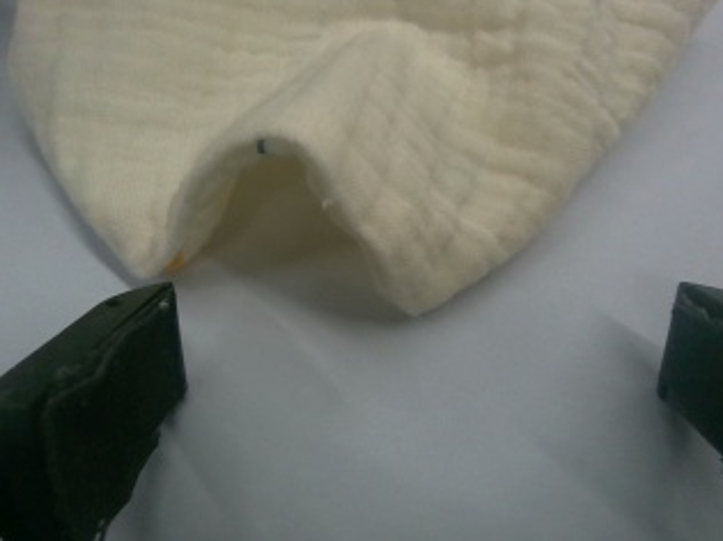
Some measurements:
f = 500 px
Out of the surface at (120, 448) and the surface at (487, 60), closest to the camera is the surface at (120, 448).
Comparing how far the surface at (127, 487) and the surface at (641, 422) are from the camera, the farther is the surface at (641, 422).
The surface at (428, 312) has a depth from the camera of 105 mm.
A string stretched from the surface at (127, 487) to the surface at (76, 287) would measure 58 mm.
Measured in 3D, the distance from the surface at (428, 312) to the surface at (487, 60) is 51 mm.
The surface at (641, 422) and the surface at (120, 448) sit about 90 mm from each other.
